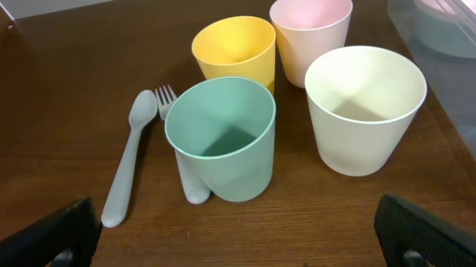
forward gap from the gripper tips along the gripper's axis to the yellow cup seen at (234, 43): 22.7 cm
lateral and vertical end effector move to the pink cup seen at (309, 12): right 7.4 cm and up 2.7 cm
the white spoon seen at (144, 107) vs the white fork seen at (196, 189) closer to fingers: the white fork
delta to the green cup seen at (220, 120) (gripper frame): left 1.7 cm, down 4.8 cm and forward 15.0 cm
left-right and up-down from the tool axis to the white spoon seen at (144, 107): left 10.9 cm and down 7.4 cm
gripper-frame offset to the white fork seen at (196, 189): left 3.7 cm, down 10.2 cm and forward 12.5 cm
